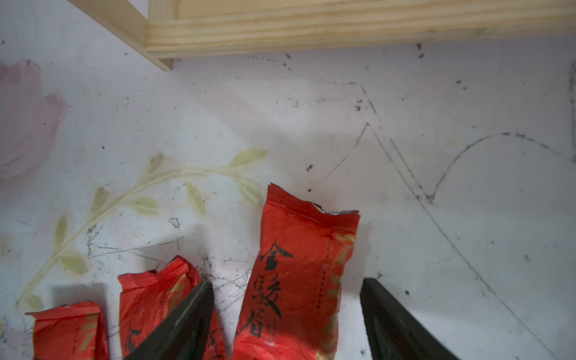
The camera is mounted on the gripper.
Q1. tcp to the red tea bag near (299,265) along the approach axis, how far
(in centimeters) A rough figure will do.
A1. 1 cm.

